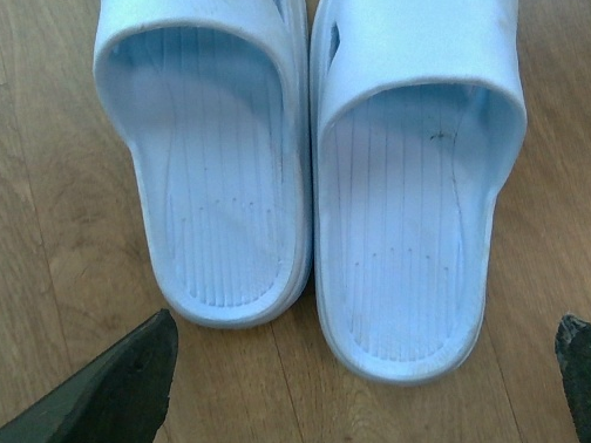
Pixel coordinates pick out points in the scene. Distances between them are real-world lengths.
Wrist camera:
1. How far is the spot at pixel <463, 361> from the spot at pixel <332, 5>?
18.5 cm
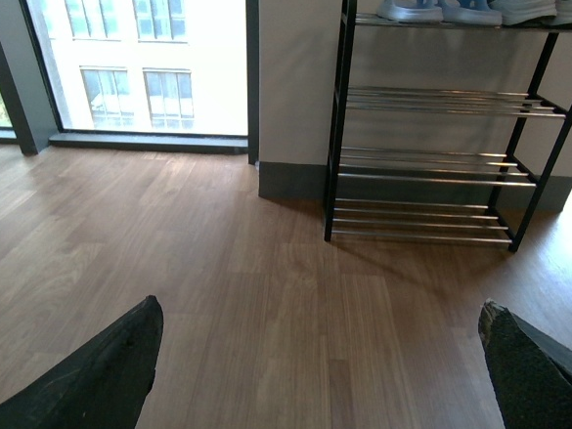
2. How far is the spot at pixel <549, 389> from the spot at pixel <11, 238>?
118.6 cm
